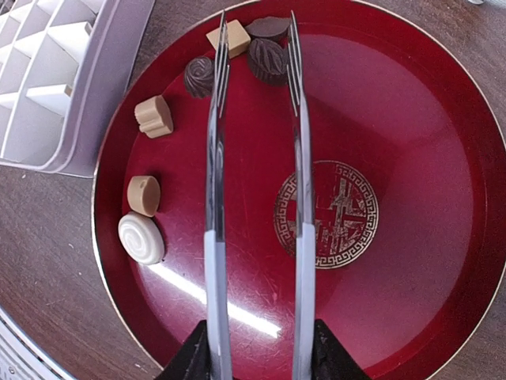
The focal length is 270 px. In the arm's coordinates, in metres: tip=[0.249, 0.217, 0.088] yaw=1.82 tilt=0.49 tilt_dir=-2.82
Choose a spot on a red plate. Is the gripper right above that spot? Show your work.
Red plate: at (395, 158)
Spot straight below the gripper: (265, 280)
Error right in the image ~ 0.091 m
Error up in the image ~ 0.079 m
Image right, in the arm's axes = (cos(yaw), sin(yaw)) = (cos(1.82), sin(1.82)) = (-0.247, 0.969)
Image up, in the arm's axes = (-sin(yaw), cos(yaw)) = (-0.969, -0.247)
Move = error right * image right + error up * image up = 0.091 * (-0.247, 0.969) + 0.079 * (-0.969, -0.247) = (-0.099, 0.069) m
Target = tip + move = (0.249, 0.217) + (-0.099, 0.069) = (0.150, 0.286) m
Distance to move = sqrt((-0.099)**2 + 0.069**2) = 0.121 m
Lined up (within 0.02 m)? 0.121 >= 0.02, so no
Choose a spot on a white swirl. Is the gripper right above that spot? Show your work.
White swirl: at (141, 238)
Spot straight below the gripper: (265, 280)
Error right in the image ~ -0.078 m
Error up in the image ~ 0.029 m
Image right, in the arm's axes = (cos(yaw), sin(yaw)) = (cos(1.82), sin(1.82)) = (-0.247, 0.969)
Image up, in the arm's axes = (-sin(yaw), cos(yaw)) = (-0.969, -0.247)
Move = error right * image right + error up * image up = -0.078 * (-0.247, 0.969) + 0.029 * (-0.969, -0.247) = (-0.009, -0.083) m
Target = tip + move = (0.249, 0.217) + (-0.009, -0.083) = (0.240, 0.134) m
Distance to move = sqrt((-0.009)**2 + (-0.083)**2) = 0.083 m
Lined up (within 0.02 m)? 0.083 >= 0.02, so no
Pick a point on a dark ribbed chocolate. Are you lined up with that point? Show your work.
Dark ribbed chocolate: at (267, 59)
Spot straight below the gripper: (265, 280)
Error right in the image ~ 0.005 m
Error up in the image ~ 0.141 m
Image right, in the arm's axes = (cos(yaw), sin(yaw)) = (cos(1.82), sin(1.82)) = (-0.247, 0.969)
Image up, in the arm's axes = (-sin(yaw), cos(yaw)) = (-0.969, -0.247)
Move = error right * image right + error up * image up = 0.005 * (-0.247, 0.969) + 0.141 * (-0.969, -0.247) = (-0.138, -0.030) m
Target = tip + move = (0.249, 0.217) + (-0.138, -0.030) = (0.111, 0.187) m
Distance to move = sqrt((-0.138)**2 + (-0.030)**2) = 0.141 m
Lined up (within 0.02 m)? 0.141 >= 0.02, so no
